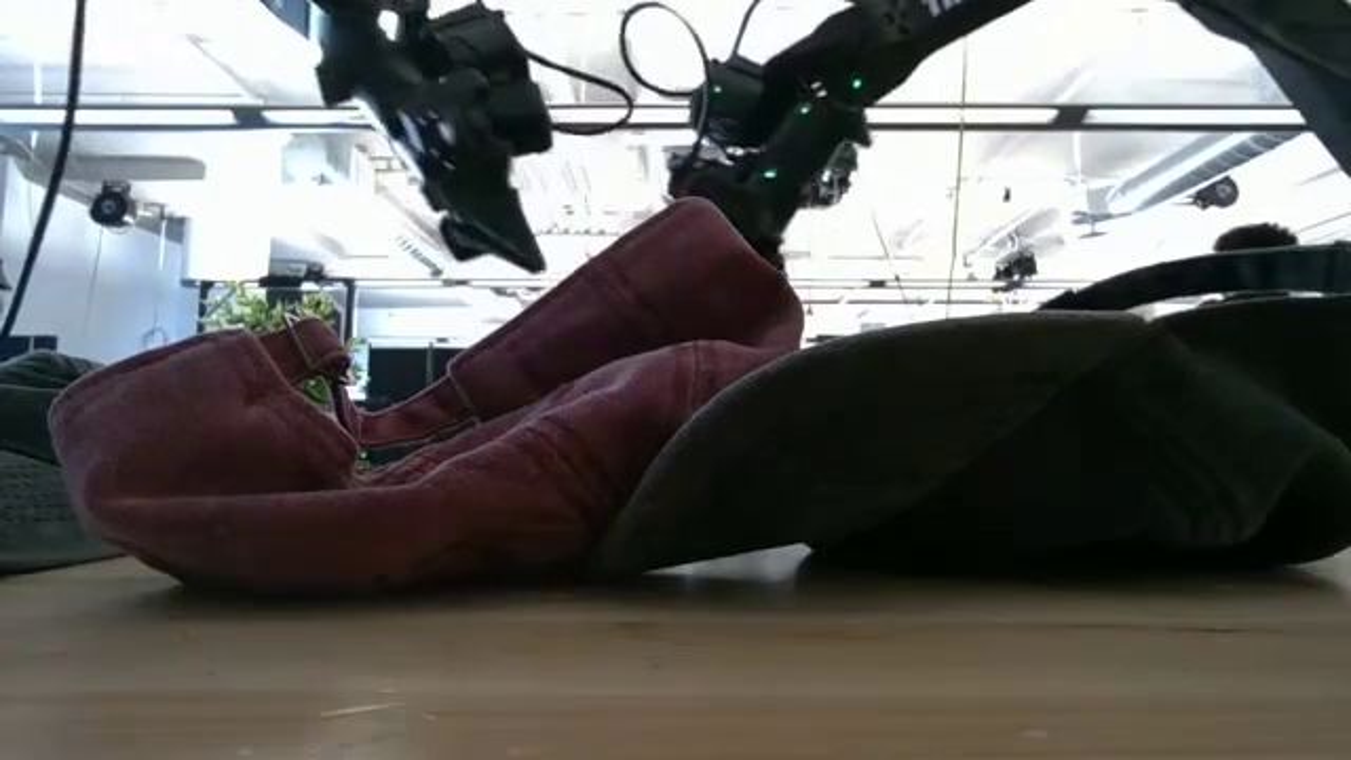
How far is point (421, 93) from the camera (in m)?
0.416
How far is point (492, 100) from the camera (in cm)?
44.7
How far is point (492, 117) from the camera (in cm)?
49.9
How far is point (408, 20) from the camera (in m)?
0.512
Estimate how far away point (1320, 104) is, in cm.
41.8
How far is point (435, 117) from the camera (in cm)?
45.0
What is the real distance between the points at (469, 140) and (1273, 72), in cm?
52.8
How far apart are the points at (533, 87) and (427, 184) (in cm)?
10.6
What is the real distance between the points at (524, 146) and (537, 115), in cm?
3.4
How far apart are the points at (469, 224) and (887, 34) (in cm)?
34.8
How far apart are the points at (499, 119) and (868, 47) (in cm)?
28.7
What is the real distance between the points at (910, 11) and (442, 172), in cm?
37.4
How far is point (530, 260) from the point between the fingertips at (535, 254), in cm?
1.0
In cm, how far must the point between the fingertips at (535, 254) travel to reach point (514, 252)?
2.0
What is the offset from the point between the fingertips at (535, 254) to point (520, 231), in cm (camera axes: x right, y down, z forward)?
-0.7, -1.4, -1.4
